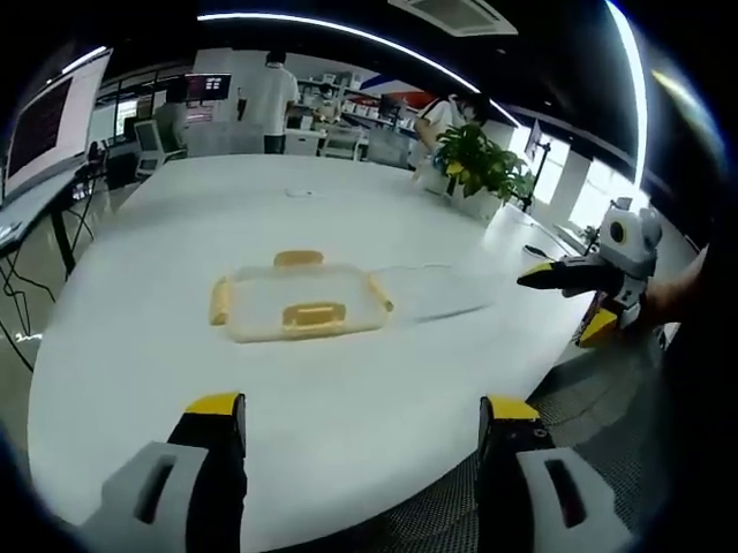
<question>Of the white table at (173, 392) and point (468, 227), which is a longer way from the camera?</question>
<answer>Point (468, 227).</answer>
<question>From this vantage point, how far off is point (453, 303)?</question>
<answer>About 34.1 cm.</answer>
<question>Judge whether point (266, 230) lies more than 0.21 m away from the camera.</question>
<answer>Yes.</answer>
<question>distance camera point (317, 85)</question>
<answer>About 386.0 cm.</answer>
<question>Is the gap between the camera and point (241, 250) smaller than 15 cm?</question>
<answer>No.</answer>
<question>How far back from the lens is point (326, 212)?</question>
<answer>About 49.3 cm.</answer>
